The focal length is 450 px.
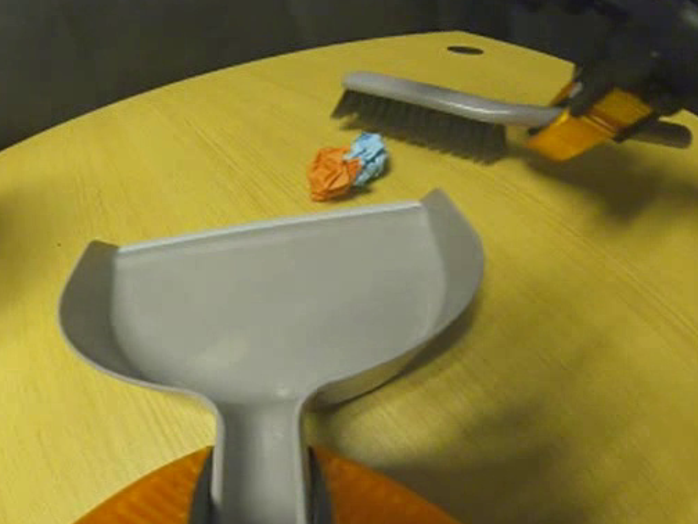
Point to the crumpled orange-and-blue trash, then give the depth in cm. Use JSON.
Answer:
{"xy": [346, 168], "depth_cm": 29.3}

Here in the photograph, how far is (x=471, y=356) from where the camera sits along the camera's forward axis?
0.643 feet

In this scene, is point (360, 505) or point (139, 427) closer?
point (360, 505)

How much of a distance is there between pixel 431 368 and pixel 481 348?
0.028 meters

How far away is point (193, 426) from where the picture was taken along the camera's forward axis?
0.172 metres

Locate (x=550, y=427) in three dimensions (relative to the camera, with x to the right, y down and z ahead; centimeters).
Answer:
(9.2, 7.9, 16.7)

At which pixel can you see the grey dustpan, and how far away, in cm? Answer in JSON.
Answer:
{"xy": [273, 301], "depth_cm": 21.1}

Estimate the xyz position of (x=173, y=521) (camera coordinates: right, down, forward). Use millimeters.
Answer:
(-39, 70, 80)

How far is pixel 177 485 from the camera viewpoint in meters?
0.098

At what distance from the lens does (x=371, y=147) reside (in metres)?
0.307

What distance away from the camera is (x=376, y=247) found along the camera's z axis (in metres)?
0.237

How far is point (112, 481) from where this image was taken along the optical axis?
14.9 centimetres

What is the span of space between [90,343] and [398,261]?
0.161 meters

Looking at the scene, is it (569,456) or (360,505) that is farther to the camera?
(569,456)

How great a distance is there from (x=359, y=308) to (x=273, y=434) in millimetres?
89

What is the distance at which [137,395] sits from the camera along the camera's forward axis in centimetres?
18.5

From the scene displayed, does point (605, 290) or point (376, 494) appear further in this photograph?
point (605, 290)

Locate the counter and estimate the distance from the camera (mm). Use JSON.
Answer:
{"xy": [633, 348], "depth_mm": 193}

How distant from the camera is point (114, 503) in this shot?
0.271 feet

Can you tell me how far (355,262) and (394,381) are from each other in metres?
0.075
